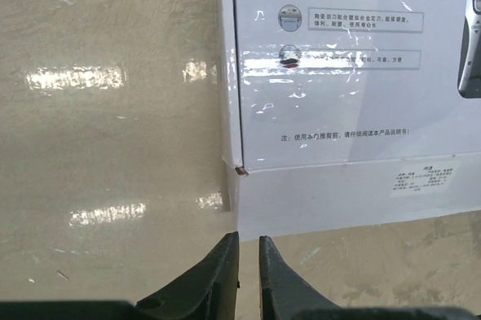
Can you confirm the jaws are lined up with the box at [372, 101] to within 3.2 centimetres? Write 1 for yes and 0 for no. 0
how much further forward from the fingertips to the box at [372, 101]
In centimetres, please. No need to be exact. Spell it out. Nine centimetres
